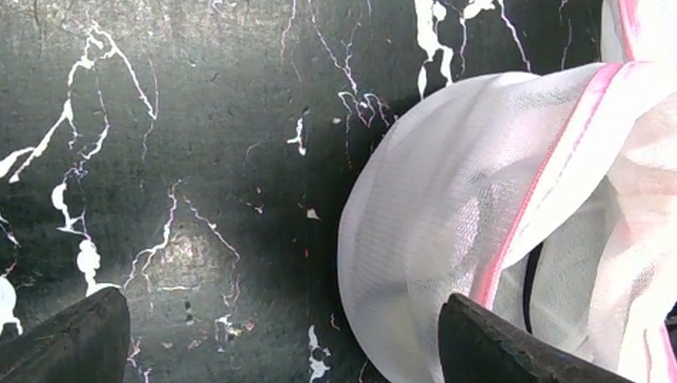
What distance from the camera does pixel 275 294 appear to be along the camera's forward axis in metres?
0.272

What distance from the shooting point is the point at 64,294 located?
0.229m

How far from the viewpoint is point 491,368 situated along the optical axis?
11.2cm

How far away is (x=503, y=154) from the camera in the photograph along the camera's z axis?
0.185m

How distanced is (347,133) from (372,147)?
1.5 centimetres

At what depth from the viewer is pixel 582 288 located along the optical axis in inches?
11.77

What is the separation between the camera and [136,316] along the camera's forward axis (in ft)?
0.796

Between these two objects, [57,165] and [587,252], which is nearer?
[57,165]

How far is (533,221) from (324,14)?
0.471 ft

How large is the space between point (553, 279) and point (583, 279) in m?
0.018

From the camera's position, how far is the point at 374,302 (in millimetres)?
236

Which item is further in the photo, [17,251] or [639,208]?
[639,208]

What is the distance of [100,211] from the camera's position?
232 millimetres

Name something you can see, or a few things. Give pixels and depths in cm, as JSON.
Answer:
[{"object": "bag", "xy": [496, 212], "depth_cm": 17.4}]

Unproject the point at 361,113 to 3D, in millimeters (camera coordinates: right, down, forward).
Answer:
(10, -35, 283)

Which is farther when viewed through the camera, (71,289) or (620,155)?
(620,155)

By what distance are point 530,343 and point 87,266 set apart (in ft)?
0.591

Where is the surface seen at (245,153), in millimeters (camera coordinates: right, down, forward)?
(-39, -16, 258)
